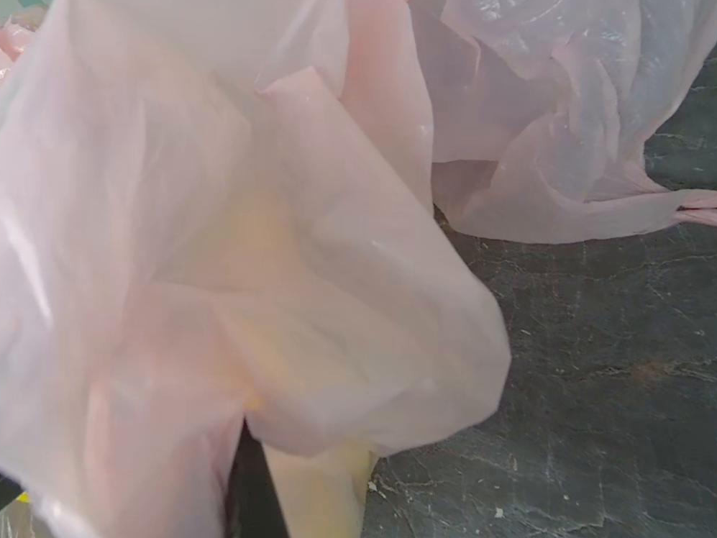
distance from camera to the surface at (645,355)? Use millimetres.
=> Depth: 320 millimetres.
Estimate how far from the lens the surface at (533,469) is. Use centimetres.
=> Looks like 30.8 centimetres.
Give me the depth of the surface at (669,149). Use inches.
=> I'd say 14.3 inches.
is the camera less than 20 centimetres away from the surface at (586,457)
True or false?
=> False.
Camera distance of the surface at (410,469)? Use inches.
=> That's 12.5 inches.
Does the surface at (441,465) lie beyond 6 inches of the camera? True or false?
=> True.
